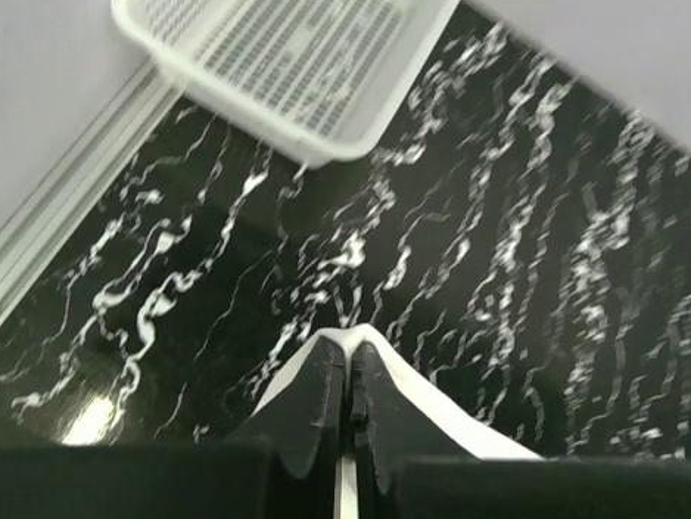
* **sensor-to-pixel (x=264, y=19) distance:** 66.3cm
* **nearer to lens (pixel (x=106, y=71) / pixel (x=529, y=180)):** pixel (x=106, y=71)
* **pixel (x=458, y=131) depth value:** 69.9cm
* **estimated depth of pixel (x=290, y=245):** 58.8cm
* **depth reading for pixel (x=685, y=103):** 75.3cm
